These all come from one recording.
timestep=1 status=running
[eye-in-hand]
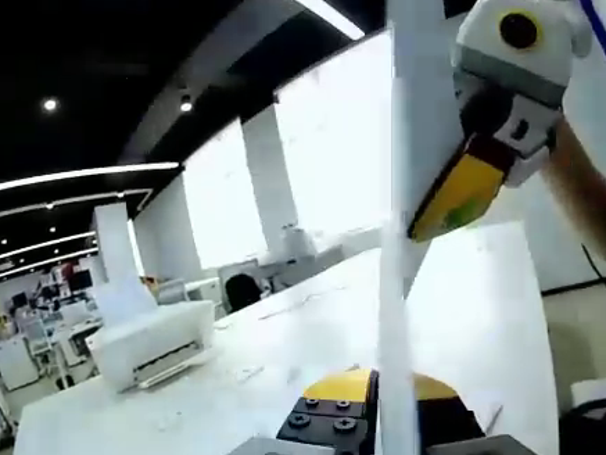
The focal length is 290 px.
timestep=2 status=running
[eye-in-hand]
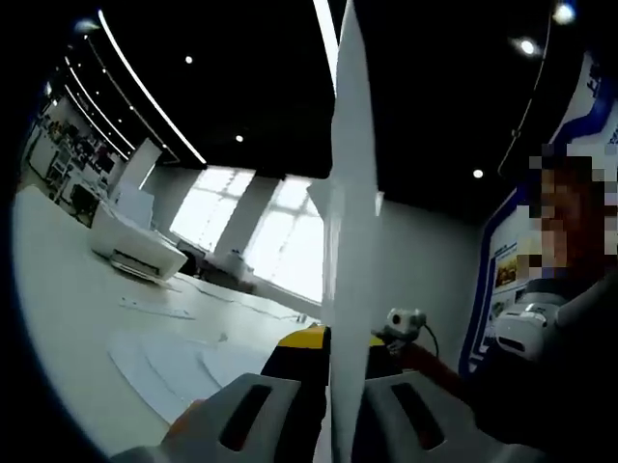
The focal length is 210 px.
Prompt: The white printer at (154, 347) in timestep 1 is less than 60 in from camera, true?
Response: Yes.

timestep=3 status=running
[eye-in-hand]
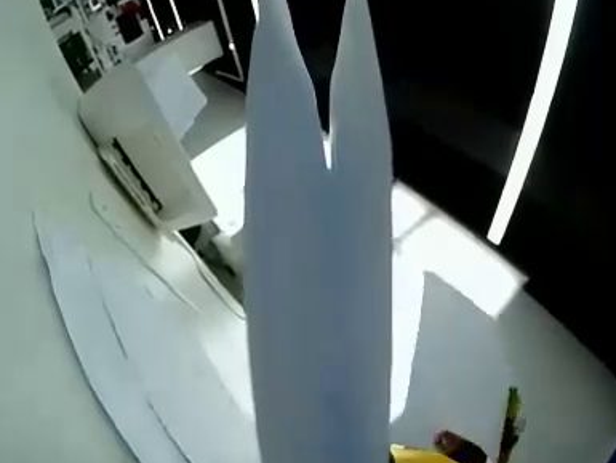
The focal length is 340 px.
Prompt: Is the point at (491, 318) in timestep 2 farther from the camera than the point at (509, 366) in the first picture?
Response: Yes.

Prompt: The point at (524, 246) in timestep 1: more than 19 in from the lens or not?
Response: Yes.

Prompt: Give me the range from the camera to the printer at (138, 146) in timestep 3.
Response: Approximately 25.3 in.

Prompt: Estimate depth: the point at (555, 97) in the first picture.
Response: Approximately 4.5 in.

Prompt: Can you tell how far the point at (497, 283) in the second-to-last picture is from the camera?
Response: Approximately 55.7 in.

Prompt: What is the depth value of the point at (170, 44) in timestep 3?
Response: Approximately 173.3 in.

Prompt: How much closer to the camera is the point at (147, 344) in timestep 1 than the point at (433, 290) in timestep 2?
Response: 58.6 in.

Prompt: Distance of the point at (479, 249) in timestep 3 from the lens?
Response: Approximately 108.8 in.

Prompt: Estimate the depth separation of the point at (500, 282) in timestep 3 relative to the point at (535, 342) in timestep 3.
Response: Approximately 17.9 in.

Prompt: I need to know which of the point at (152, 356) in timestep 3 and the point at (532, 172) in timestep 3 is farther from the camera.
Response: The point at (532, 172) in timestep 3.

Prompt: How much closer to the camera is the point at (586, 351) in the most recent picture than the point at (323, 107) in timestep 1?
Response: 39.3 in.

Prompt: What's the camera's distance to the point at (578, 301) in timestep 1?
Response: Approximately 53.0 in.

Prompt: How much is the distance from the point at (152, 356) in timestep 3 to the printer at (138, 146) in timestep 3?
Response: Approximately 21.1 in.

